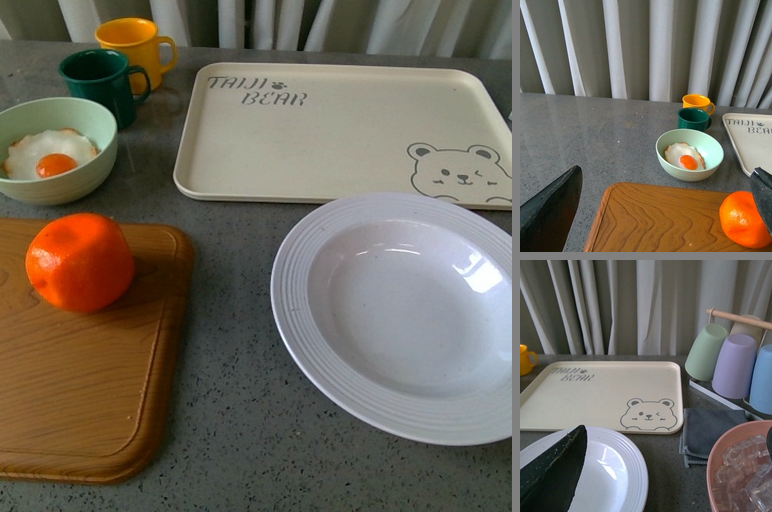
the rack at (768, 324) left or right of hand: right
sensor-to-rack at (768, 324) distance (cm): 41
